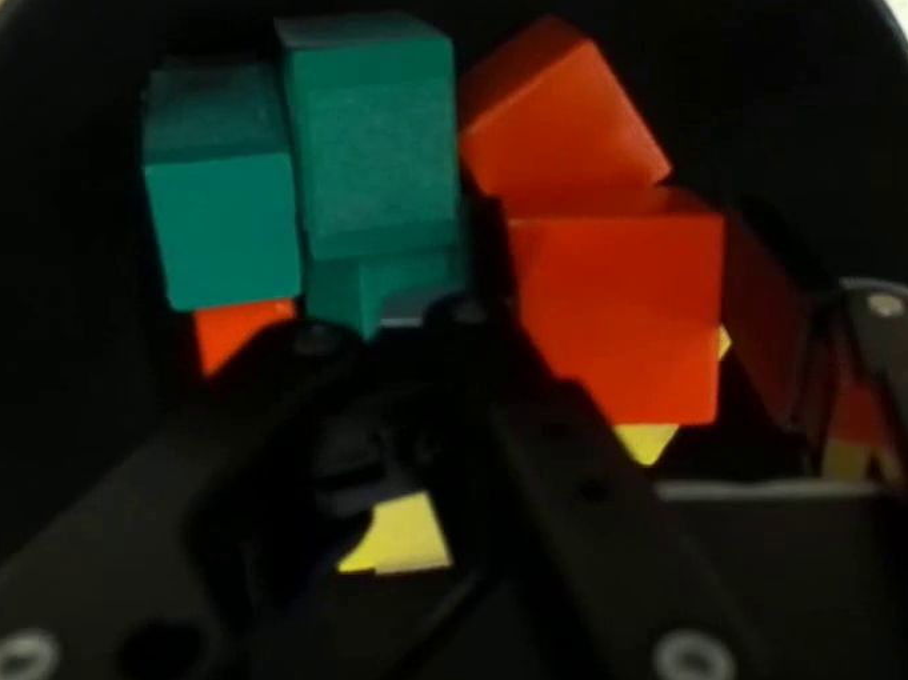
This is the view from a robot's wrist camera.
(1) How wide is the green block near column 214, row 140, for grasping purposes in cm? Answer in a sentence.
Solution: The width across the green block near column 214, row 140 works out to 2.2 cm.
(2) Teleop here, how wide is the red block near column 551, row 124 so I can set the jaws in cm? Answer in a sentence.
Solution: The red block near column 551, row 124 is approximately 3.1 cm in width.
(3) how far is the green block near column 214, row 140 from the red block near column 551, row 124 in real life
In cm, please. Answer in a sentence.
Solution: From the red block near column 551, row 124 to the green block near column 214, row 140 it is 5.9 cm.
